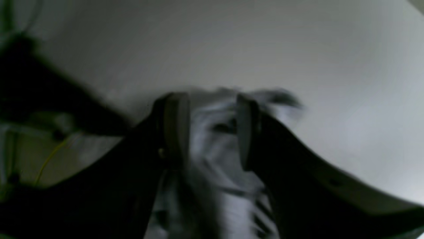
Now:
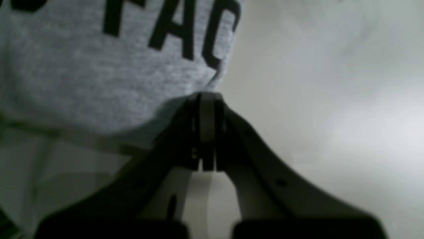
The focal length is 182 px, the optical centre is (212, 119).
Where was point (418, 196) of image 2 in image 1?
out of view
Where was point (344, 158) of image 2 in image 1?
out of view
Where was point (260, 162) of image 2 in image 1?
on the gripper
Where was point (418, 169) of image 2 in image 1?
out of view
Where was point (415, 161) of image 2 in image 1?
out of view
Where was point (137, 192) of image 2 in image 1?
on the gripper
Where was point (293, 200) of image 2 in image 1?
on the gripper
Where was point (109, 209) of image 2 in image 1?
on the gripper
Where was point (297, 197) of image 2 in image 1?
on the gripper
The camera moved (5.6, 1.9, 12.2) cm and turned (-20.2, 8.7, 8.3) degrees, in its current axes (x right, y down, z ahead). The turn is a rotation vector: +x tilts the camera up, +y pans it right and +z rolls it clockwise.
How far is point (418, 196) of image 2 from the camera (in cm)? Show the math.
Same point in image 1: out of view, so can't triangulate
Depth by eye ≈ 13.3 cm
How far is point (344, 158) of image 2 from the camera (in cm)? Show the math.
Same point in image 1: out of view, so can't triangulate
Depth by eye ≈ 12.9 cm
